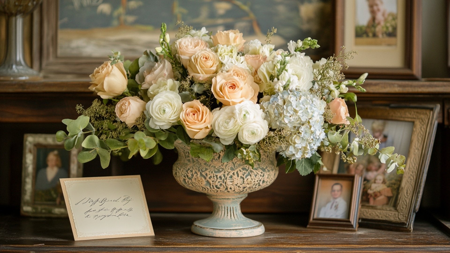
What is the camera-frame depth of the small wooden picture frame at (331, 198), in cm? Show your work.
Opposite edges: (334, 174), (334, 229)
Physical size across the line of sight ~ 10.3 cm
Size in the image = 229 - 174 = 55 px
Focal length ~ 1040 px
Distance = focal length * physical size / size in the image = 1040 * 10.3 / 55 = 194.8 cm
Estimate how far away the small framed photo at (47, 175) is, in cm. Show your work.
Opposite edges: (51, 134), (51, 216)
Physical size across the line of sight ~ 16.2 cm
Size in the image = 216 - 134 = 82 px
Distance = focal length * physical size / size in the image = 1040 * 16.2 / 82 = 205.5 cm
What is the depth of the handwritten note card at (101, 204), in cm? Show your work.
Opposite edges: (66, 207), (148, 207)
Physical size across the line of sight ~ 14.8 cm
Size in the image = 148 - 66 = 82 px
Distance = focal length * physical size / size in the image = 1040 * 14.8 / 82 = 187.7 cm
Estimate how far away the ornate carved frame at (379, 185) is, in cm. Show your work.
Opposite edges: (380, 105), (380, 228)
Physical size across the line of sight ~ 23.0 cm
Size in the image = 228 - 105 = 123 px
Distance = focal length * physical size / size in the image = 1040 * 23.0 / 123 = 194.5 cm
